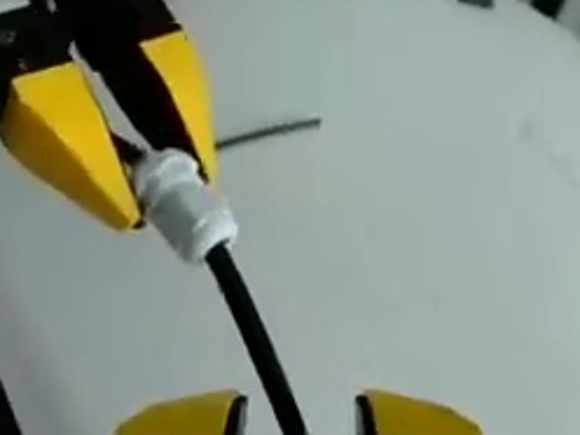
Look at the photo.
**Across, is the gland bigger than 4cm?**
no

